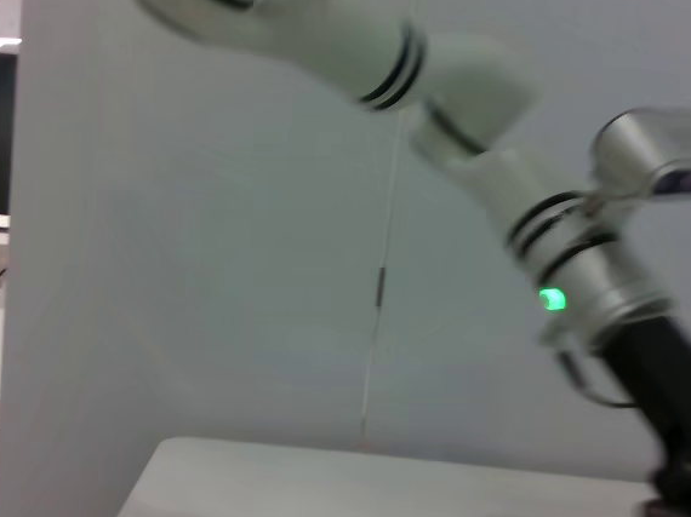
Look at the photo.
What's the camera's distance to the spot at pixel [215, 418]? Measure in mm. Answer: 769 mm
What depth would a depth sensor at the camera report for the spot at pixel [289, 158]? Measure in mm. Answer: 737 mm
I need the actual distance from the spot at pixel [210, 498] to the spot at pixel [27, 379], not the on-screen one. Measure in mm. Answer: 251 mm
Estimate how far from the lens the spot at pixel [84, 361] is. Measure in mm. Answer: 751 mm
